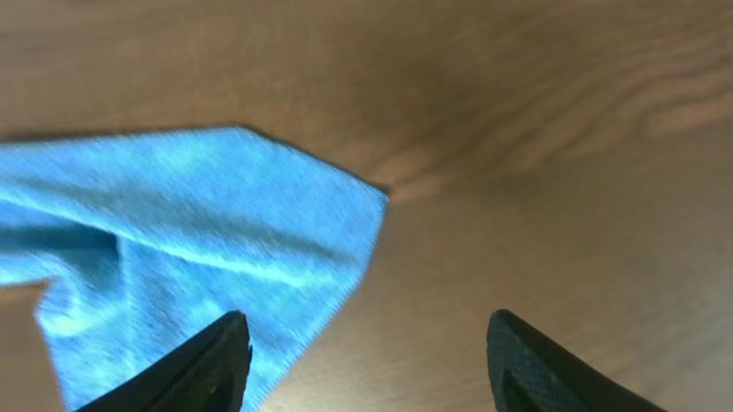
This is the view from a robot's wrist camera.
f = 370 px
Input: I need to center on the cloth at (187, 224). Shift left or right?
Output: Left
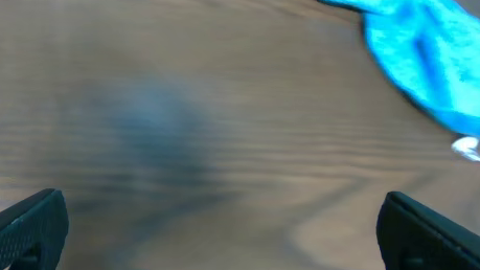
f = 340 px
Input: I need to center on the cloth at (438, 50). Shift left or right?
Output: Right
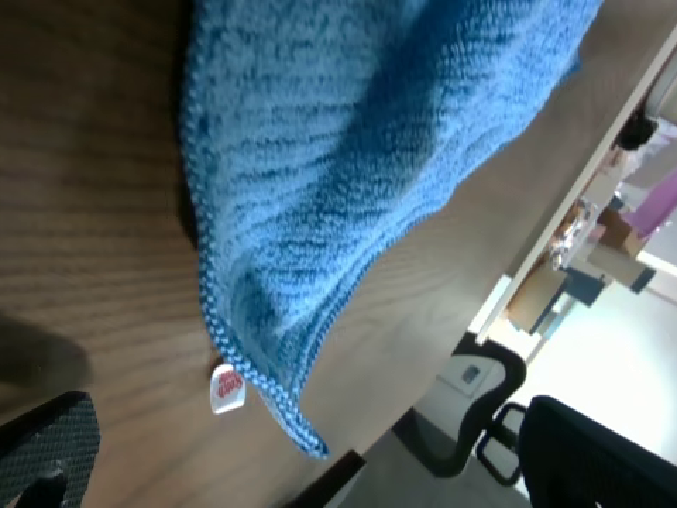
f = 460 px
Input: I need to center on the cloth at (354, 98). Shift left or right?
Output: Right
